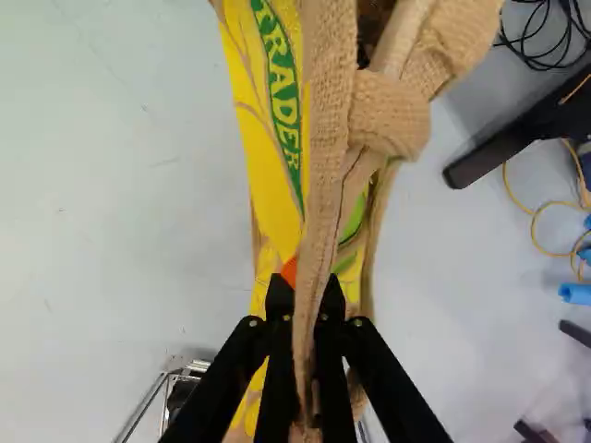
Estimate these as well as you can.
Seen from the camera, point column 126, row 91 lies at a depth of 525 millimeters.
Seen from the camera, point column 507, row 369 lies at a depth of 729 millimeters.
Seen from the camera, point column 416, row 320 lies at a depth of 677 millimeters.
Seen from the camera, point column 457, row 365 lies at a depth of 717 millimeters.
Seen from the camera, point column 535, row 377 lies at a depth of 743 millimeters.
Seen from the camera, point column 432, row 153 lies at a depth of 580 millimeters.
